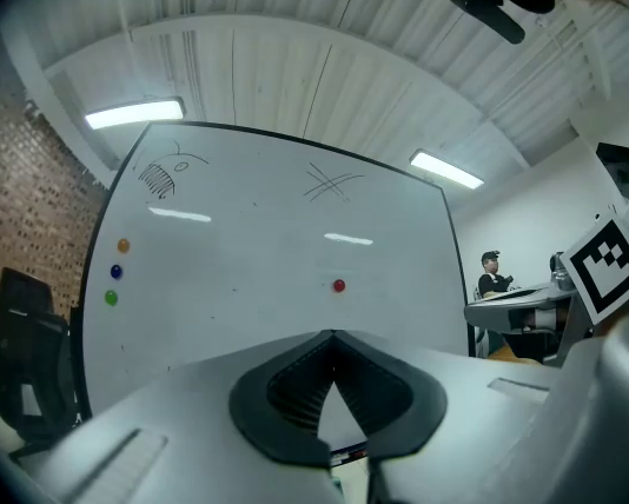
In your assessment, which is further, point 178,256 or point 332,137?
point 332,137

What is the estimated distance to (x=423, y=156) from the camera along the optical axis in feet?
5.264

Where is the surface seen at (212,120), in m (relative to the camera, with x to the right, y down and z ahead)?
(-1.150, -1.418, 1.560)

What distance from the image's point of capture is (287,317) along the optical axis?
0.374 metres

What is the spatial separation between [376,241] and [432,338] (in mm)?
361

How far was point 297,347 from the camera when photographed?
88mm

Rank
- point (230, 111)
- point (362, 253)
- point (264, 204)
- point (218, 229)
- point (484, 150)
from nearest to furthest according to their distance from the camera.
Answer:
point (218, 229) → point (264, 204) → point (362, 253) → point (230, 111) → point (484, 150)

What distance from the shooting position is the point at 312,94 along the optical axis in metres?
1.402

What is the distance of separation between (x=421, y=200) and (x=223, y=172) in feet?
2.318

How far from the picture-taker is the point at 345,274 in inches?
17.38

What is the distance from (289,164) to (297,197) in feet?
0.381

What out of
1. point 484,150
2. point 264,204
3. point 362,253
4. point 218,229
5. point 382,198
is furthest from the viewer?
point 484,150

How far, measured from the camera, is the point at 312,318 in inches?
15.26

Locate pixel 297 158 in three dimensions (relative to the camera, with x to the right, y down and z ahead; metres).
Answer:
(-0.056, -0.284, 0.503)

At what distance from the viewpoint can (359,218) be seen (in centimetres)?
50.7

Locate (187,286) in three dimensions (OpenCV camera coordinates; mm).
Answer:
(-265, 73, 333)

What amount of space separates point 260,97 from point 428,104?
1738mm

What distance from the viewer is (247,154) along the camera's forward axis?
458 mm

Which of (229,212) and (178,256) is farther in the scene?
(229,212)

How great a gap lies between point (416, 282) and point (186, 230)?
2.099 ft

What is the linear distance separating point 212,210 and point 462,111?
2.493 meters

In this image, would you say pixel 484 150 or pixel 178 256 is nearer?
pixel 178 256

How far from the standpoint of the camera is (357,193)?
532 millimetres
